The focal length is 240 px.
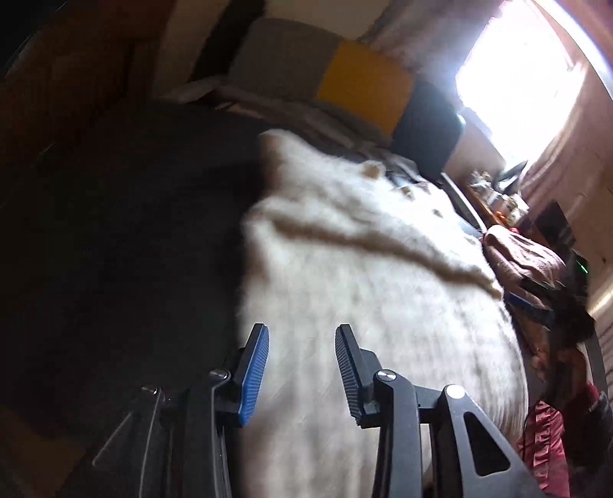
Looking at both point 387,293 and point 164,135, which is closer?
point 387,293

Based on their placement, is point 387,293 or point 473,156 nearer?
point 387,293

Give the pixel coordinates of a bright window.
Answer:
(521,81)

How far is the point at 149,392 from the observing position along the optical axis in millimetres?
62

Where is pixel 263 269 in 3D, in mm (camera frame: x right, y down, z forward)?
(-30, 3, 176)

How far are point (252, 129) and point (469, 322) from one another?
458mm

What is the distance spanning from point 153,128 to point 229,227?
258 mm

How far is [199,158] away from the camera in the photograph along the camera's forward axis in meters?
0.26

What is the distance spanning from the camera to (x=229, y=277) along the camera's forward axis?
177 mm

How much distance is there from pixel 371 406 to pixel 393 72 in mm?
1147

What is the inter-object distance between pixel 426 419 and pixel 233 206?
0.757 feet

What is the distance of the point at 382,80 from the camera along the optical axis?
0.72 m

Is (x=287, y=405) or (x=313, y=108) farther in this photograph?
(x=313, y=108)

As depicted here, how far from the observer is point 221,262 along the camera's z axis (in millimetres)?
182

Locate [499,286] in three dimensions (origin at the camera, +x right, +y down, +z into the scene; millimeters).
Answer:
(355, 39, 313)

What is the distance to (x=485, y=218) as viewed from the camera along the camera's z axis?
3.494 feet

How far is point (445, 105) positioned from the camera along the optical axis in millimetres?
784

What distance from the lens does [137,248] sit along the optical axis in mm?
156
